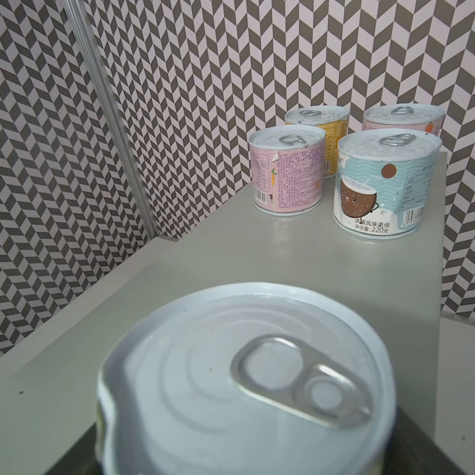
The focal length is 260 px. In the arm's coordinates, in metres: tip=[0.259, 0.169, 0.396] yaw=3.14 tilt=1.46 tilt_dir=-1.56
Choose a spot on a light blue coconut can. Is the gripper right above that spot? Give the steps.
Light blue coconut can: pixel (388, 159)
Going straight down, the gripper lands at: (233, 397)
Offset right in the picture: about 0.111 m
Offset up in the picture: about 0.131 m
Picture right, in the arm's axes = (cos(yaw), sin(yaw)) = (cos(3.14), sin(3.14)) = (-1.000, 0.002)
Picture up, in the arm's axes = (-sin(yaw), cos(yaw)) = (-0.002, -1.000)
Move = offset right * picture right + offset up * picture up = 0.111 * (-1.000, 0.002) + 0.131 * (-0.002, -1.000) = (-0.111, -0.131) m
New position = tip + move = (0.259, 0.169) + (-0.111, -0.131) = (0.148, 0.038) m
Distance to move = sqrt((-0.111)^2 + (-0.131)^2) = 0.172 m
Lined up (within 0.02 m)? 0.172 >= 0.02, so no
